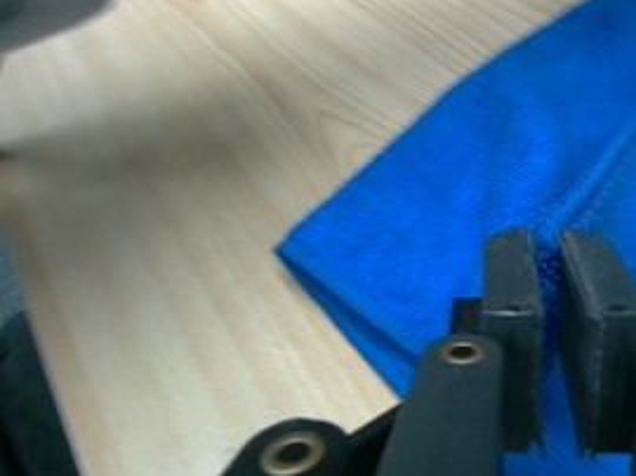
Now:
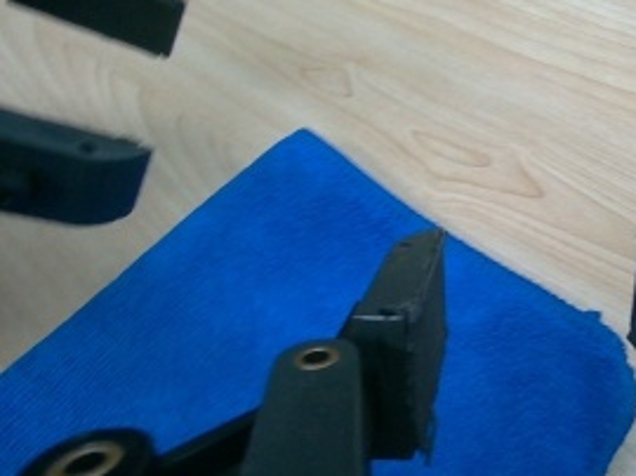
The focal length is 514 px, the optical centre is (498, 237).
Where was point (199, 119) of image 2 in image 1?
out of view
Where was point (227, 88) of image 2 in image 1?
out of view
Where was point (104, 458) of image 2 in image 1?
on the gripper
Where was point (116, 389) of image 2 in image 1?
out of view
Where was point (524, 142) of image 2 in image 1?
out of view
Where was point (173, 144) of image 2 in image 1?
out of view
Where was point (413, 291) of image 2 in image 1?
on the gripper
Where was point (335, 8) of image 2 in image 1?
out of view
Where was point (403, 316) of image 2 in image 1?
on the gripper
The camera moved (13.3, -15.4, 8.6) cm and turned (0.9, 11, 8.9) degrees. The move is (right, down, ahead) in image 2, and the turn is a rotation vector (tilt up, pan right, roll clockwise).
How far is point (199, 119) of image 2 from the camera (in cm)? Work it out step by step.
Match in image 1: out of view, so can't triangulate
Estimated depth ≈ 22.0 cm
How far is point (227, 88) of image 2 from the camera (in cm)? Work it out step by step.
Match in image 1: out of view, so can't triangulate
Estimated depth ≈ 23.0 cm
